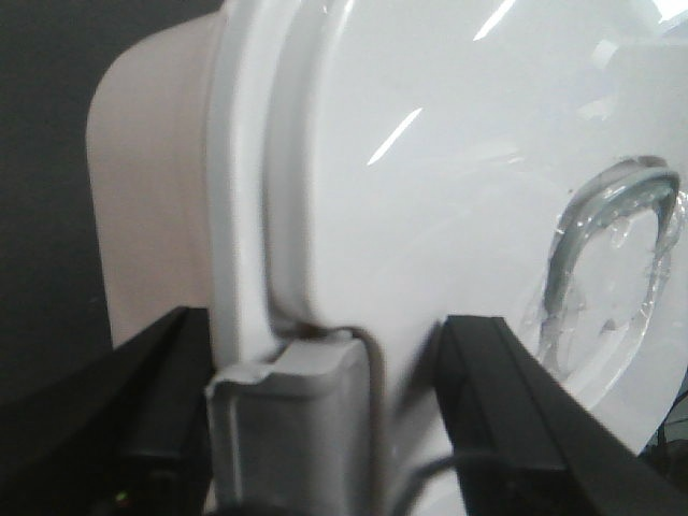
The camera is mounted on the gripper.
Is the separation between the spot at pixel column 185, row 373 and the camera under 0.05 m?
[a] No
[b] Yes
[a]
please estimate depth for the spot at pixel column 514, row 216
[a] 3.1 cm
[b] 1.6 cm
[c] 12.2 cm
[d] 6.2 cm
[c]
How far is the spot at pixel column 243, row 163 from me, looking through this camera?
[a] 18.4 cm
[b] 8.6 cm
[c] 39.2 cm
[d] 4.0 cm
[b]
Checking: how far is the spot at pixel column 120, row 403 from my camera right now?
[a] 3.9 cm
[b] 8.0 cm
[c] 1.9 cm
[b]
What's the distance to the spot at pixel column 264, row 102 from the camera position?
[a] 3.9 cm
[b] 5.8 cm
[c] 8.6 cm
[c]
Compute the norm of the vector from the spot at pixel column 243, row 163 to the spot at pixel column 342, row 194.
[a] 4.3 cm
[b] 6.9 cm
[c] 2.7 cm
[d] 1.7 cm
[d]
